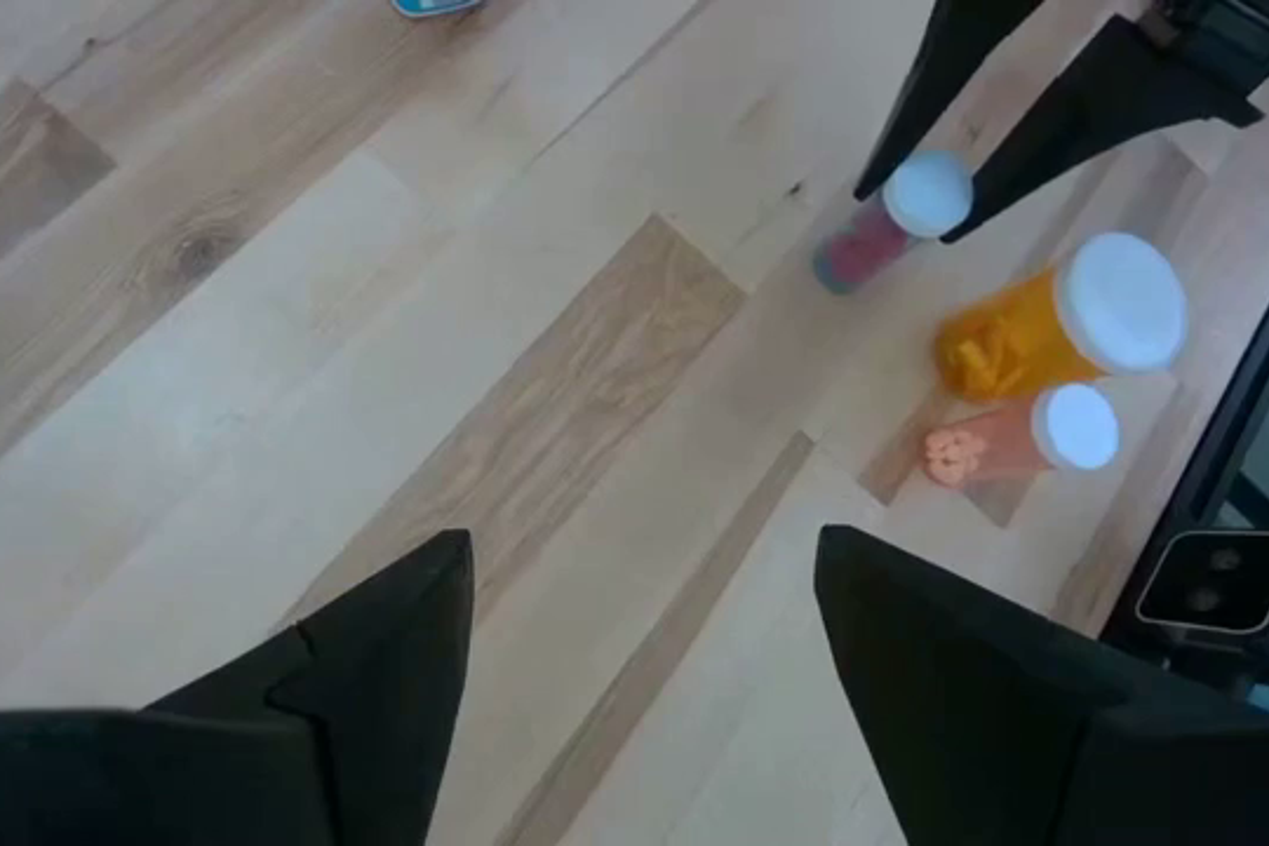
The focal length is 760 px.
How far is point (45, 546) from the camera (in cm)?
21.0
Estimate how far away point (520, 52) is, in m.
0.275
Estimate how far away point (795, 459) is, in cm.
27.0
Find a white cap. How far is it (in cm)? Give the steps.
Position in the image: (1072, 410)
Endpoints: (1075, 384), (1075, 468)
Apparent size = 468 - 384 = 84 px
True size ≈ 2.6 cm
Distance from the camera = focal length × true size / apparent size = 760 × 2.6 / 84 = 23.5 cm
